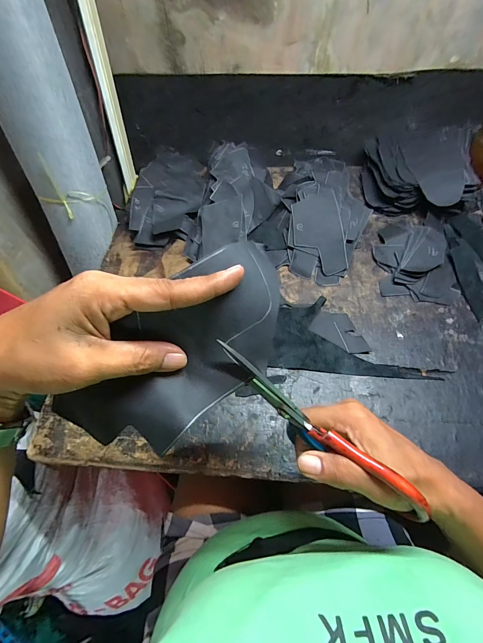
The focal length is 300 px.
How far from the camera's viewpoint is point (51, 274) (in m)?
0.682

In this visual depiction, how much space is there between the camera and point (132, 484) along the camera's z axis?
0.754 metres

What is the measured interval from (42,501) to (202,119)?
806mm

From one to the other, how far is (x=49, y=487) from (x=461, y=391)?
2.251ft

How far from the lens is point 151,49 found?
561 millimetres

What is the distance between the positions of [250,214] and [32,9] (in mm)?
369

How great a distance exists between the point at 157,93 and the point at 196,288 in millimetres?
654

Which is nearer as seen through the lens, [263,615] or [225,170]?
[263,615]

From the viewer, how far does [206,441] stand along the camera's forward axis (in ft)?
1.245

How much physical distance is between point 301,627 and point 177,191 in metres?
0.593

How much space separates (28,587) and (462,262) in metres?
0.975

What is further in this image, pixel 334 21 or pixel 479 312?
pixel 334 21

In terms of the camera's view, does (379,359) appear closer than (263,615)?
No

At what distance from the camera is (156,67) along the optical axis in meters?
0.583

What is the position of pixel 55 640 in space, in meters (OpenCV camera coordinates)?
(-0.484, 0.829, 0.777)

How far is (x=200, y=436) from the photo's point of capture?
0.382m

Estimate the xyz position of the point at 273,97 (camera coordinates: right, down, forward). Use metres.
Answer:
(0.065, -0.458, 0.610)

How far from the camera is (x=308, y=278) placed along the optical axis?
504 millimetres

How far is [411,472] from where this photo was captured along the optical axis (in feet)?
0.688

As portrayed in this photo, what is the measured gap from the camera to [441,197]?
0.514 m

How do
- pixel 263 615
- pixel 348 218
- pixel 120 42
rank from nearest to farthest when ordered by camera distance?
1. pixel 263 615
2. pixel 348 218
3. pixel 120 42

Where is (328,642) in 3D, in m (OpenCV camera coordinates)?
(0.050, 0.184, 0.171)

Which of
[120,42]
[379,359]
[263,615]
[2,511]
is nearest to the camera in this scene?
[263,615]
